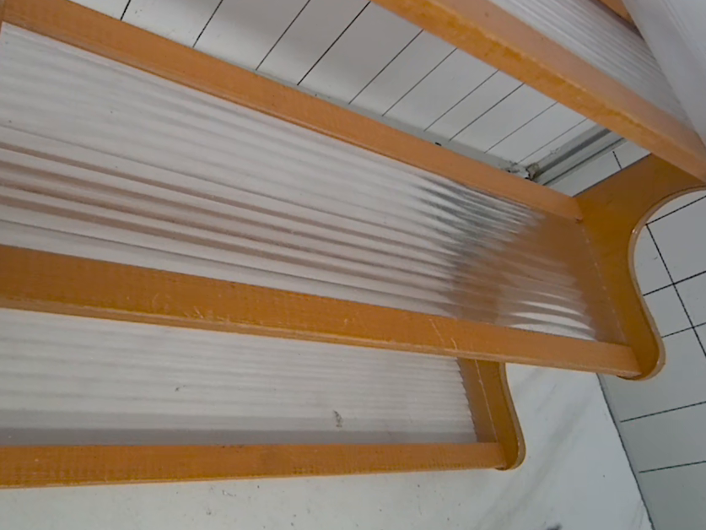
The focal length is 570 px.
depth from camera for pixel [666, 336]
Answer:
About 80.7 centimetres.
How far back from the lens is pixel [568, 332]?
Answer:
About 45.1 centimetres.
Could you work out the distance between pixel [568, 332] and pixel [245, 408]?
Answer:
About 23.6 centimetres.
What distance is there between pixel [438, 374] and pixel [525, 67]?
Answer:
About 39.7 centimetres.
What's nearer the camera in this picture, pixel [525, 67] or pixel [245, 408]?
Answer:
Pixel [525, 67].
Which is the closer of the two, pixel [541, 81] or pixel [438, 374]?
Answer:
Pixel [541, 81].
